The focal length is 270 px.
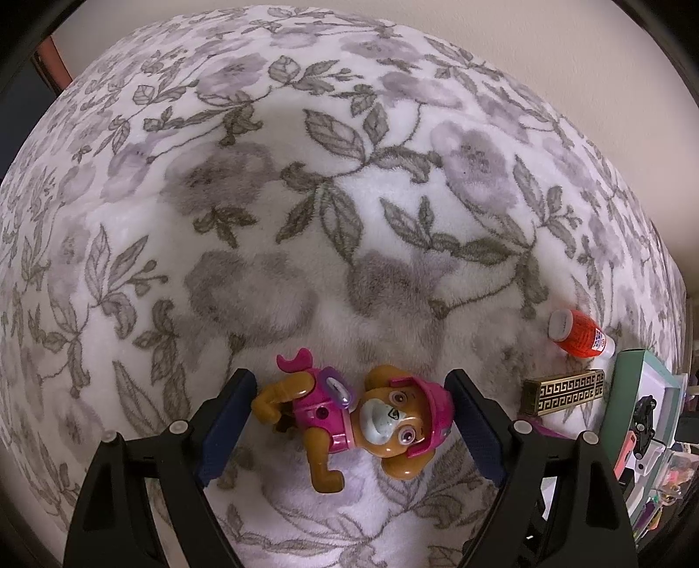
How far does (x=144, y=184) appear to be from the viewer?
0.12m

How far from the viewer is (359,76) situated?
0.496 feet

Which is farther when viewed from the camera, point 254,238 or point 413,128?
point 413,128

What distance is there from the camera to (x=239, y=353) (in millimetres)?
115

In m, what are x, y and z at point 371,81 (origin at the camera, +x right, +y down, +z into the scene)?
(0.017, -0.163, 0.151)

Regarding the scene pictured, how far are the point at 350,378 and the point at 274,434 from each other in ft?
0.15

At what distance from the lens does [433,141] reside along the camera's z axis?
0.473ft

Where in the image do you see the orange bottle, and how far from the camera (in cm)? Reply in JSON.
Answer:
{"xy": [577, 334], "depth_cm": 11.4}

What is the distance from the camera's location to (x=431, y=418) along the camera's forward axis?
0.09m

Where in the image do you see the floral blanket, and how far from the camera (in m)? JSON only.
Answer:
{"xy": [306, 197], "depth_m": 0.130}

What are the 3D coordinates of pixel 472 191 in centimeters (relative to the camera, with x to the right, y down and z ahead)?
(7.5, -6.6, 14.0)

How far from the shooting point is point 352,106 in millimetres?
144

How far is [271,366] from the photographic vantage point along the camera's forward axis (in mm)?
116

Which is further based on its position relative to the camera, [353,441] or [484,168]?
[484,168]

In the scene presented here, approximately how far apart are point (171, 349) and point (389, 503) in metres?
0.14

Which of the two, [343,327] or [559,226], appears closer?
[343,327]

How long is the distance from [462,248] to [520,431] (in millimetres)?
98

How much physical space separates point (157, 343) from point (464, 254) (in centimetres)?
16.8

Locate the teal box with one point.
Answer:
(629,376)

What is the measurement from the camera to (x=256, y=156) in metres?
0.13
